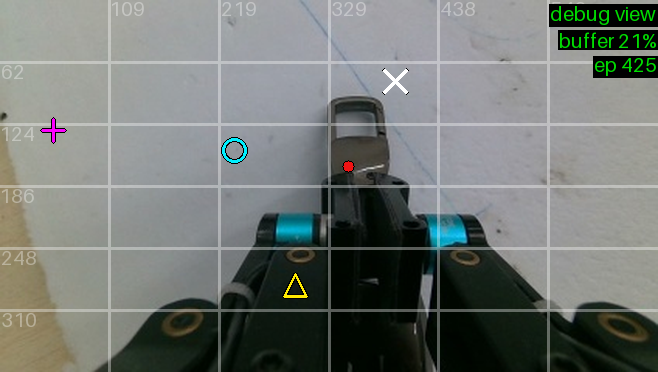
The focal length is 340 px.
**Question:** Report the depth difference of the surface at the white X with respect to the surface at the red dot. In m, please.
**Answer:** 0.042 m.

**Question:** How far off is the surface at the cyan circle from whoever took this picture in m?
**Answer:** 0.132 m.

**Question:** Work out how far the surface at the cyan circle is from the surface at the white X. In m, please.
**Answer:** 0.073 m.

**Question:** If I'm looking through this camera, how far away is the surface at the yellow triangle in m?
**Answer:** 0.062 m.

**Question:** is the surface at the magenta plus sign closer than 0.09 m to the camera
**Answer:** No.

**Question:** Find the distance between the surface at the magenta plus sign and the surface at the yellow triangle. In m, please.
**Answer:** 0.132 m.

